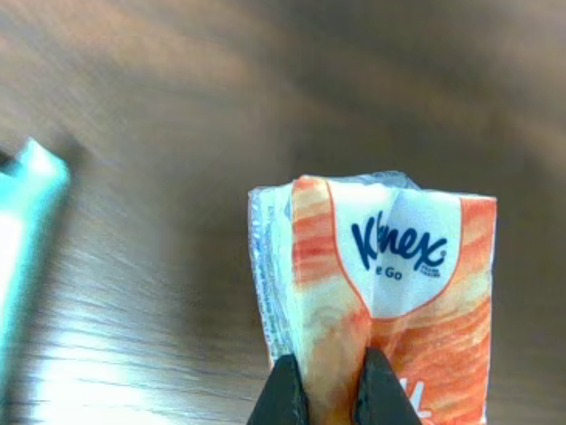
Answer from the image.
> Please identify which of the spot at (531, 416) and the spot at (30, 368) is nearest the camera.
the spot at (30, 368)
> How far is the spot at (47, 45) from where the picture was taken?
0.135m
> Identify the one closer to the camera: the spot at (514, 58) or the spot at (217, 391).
the spot at (217, 391)
